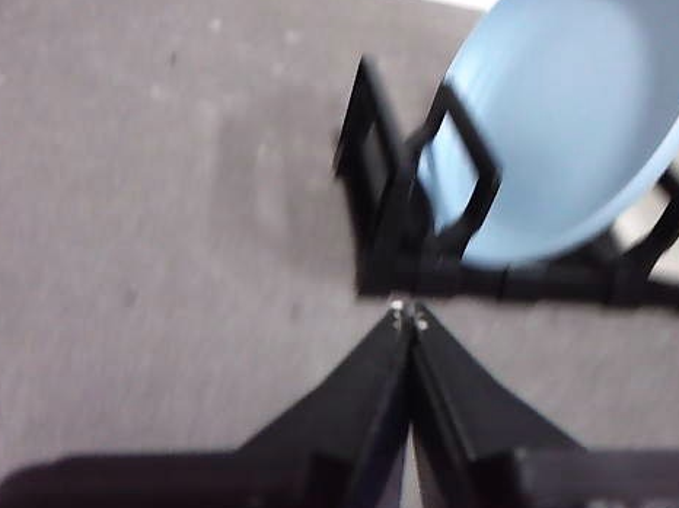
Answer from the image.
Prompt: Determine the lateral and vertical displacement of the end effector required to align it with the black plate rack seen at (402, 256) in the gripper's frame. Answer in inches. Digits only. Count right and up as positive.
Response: [-0.1, -3.1]

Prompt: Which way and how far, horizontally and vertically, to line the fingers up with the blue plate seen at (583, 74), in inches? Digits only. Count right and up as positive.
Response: [+4.0, +0.1]

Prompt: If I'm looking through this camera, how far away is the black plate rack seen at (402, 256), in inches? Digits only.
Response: 13.3

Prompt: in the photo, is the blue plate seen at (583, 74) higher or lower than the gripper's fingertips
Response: higher

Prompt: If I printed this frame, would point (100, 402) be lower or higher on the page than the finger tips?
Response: lower

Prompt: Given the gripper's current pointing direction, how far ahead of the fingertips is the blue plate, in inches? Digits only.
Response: 10.5

